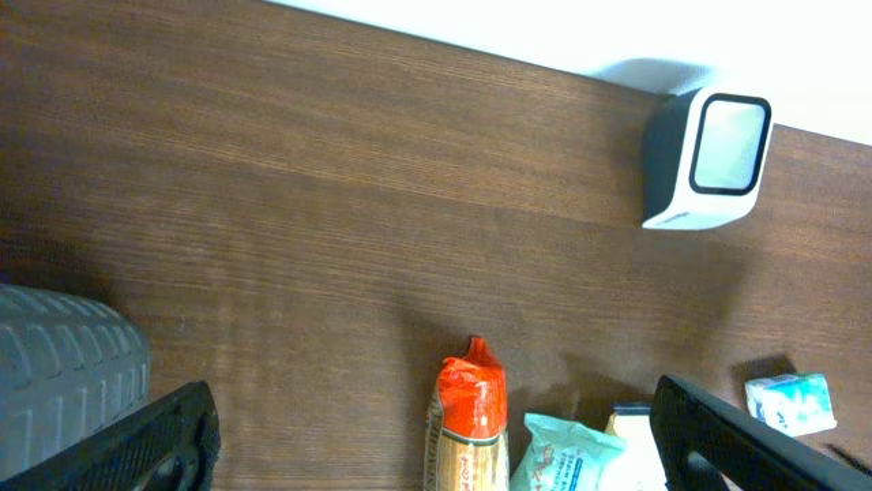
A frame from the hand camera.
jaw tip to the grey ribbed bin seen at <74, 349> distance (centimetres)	24
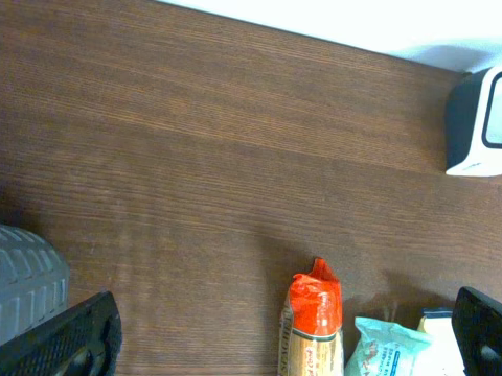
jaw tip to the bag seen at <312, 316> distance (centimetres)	25
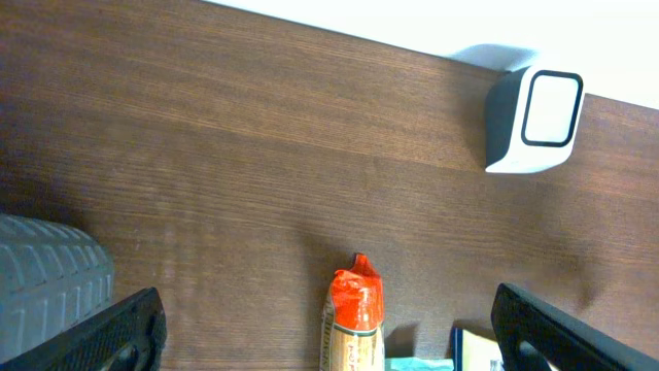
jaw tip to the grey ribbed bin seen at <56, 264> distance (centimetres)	24
